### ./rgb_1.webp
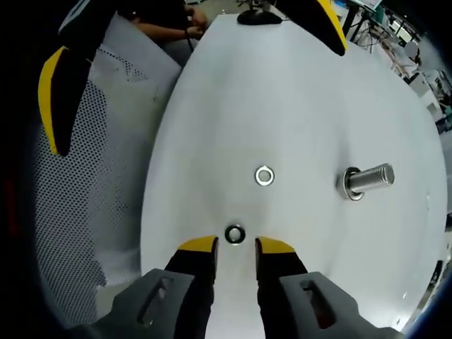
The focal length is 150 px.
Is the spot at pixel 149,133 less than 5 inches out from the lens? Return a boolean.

false

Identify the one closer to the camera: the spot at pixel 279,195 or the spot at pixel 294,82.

the spot at pixel 279,195

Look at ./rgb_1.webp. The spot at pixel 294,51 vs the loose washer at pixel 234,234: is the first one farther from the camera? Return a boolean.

true

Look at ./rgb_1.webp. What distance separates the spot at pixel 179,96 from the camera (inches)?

roughly 6.9 inches

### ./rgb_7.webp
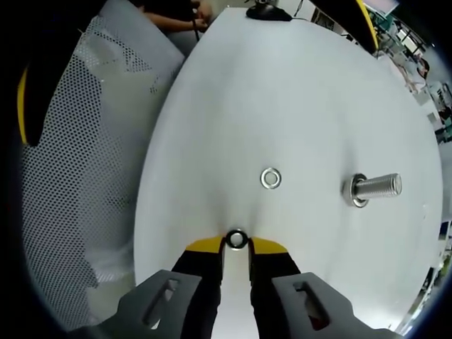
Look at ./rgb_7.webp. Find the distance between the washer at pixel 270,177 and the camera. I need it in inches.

roughly 5.1 inches

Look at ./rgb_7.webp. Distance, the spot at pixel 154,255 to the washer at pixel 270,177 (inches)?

roughly 5.4 inches

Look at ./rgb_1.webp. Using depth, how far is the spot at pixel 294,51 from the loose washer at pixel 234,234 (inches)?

roughly 11.8 inches

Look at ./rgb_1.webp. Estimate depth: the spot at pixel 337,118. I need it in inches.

roughly 5.8 inches

